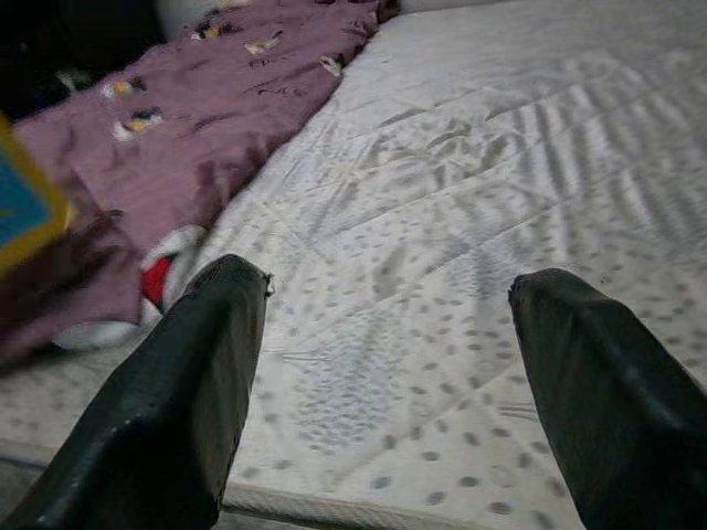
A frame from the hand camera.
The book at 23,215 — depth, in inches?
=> 11.5 inches.
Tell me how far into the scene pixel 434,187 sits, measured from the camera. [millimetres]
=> 447 millimetres.
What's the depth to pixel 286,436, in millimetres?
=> 249 millimetres.
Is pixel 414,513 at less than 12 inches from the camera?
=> Yes.
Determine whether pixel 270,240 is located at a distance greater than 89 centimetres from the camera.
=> No.
